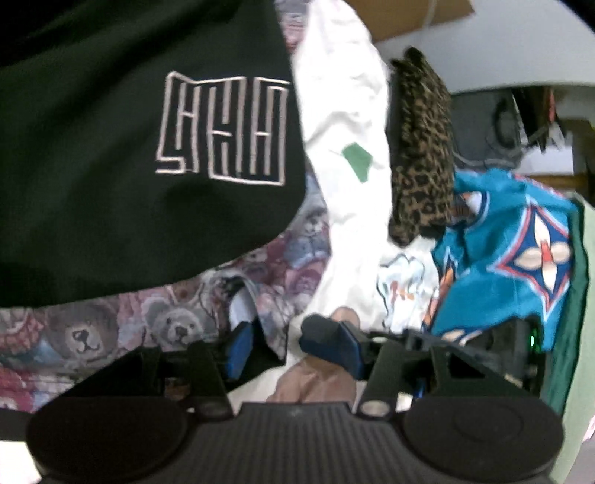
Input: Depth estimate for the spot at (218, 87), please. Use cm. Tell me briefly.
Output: 15.1 cm.
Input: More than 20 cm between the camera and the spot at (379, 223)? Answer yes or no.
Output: yes
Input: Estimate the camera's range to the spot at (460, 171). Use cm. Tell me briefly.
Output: Roughly 52.4 cm from the viewpoint.
